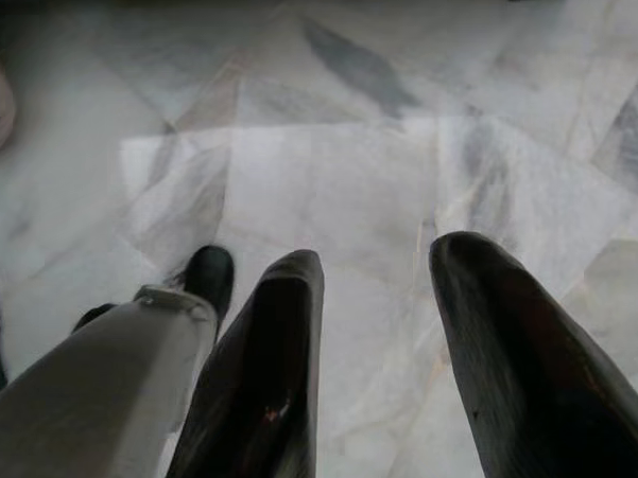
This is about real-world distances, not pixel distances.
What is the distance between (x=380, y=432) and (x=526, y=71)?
0.650 m

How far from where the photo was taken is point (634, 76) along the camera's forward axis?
30.04 inches

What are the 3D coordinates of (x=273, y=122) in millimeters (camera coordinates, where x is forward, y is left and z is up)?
(640, 69, 176)

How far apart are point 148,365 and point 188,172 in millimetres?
466

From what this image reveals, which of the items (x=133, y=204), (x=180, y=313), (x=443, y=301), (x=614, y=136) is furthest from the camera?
(x=614, y=136)

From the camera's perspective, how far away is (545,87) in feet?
2.391

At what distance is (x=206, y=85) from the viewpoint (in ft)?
2.026

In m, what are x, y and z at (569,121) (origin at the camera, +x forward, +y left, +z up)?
(0.739, -0.430, 0.203)

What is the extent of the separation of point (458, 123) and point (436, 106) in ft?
0.148

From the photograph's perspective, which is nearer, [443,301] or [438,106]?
[443,301]

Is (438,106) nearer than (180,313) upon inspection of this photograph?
No

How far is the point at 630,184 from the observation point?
0.774 meters

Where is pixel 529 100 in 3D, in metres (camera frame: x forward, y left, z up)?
(0.722, -0.354, 0.235)

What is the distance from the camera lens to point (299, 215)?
657 millimetres

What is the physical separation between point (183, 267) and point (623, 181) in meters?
0.770

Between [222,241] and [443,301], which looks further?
[222,241]

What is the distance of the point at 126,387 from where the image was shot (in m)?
0.171

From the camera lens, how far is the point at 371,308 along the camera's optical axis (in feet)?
2.256

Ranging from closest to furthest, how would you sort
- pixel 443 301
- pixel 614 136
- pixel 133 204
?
1. pixel 443 301
2. pixel 133 204
3. pixel 614 136

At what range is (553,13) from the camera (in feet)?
2.429

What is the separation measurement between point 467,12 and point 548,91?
0.192 metres

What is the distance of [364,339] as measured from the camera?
0.688 m

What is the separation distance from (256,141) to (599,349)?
608mm
